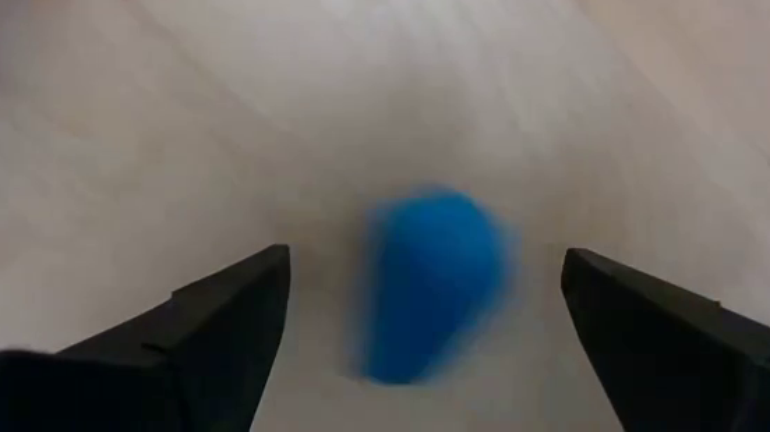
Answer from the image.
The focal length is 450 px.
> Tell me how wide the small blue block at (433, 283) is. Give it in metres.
Approximately 0.042 m.
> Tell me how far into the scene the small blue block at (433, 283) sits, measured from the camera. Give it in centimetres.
About 13.5 cm.
